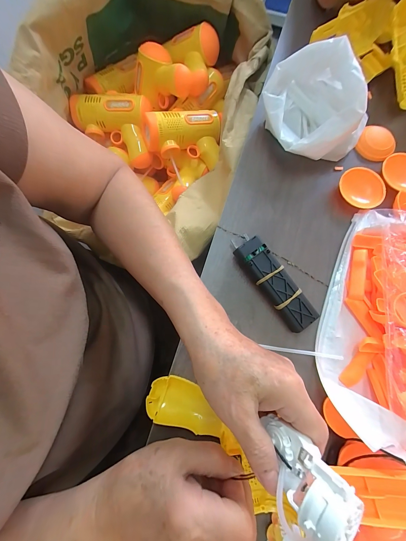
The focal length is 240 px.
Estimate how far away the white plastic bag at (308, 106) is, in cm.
29.2
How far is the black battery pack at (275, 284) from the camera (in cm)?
26.1
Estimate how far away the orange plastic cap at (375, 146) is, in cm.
32.2
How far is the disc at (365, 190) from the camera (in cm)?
29.6
